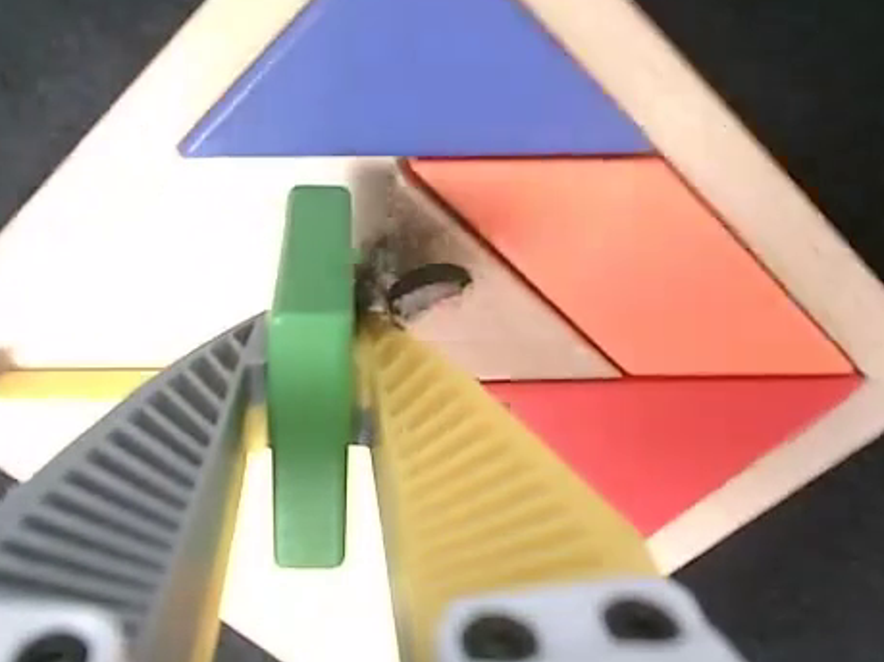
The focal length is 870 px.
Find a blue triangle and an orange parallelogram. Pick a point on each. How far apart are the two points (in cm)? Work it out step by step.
Blue triangle: at (415, 54), depth ≈ 11.9 cm
Orange parallelogram: at (607, 266), depth ≈ 13.1 cm
Gap across the image ≈ 4.2 cm
Depth gap = 13.1 - 11.9 = 1.2 cm
Distance = √(gap across the image² + depth gap²) = √(4.2² + 1.2²) = 4.4 cm
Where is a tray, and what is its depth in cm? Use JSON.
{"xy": [87, 314], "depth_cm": 13.7}
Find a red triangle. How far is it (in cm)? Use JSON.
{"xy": [665, 430], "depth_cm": 14.1}
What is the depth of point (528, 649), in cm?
7.1
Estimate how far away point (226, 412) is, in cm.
10.3
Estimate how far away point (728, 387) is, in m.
0.137
